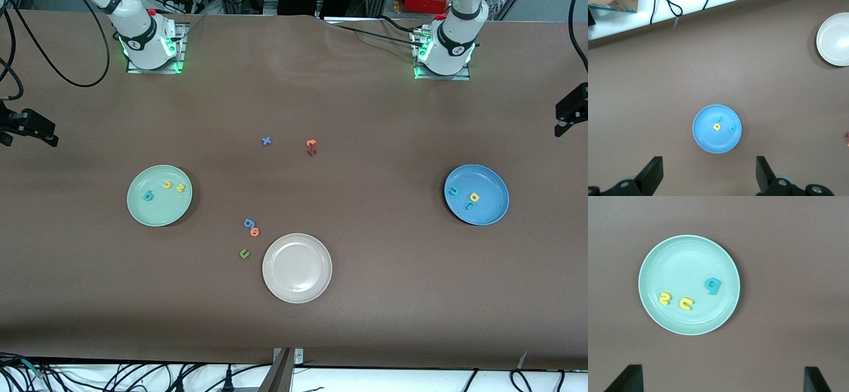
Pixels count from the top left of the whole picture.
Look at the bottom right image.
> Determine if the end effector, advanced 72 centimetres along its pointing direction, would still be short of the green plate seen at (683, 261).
No
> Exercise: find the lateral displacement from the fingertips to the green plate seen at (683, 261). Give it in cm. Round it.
From here, 11 centimetres left.
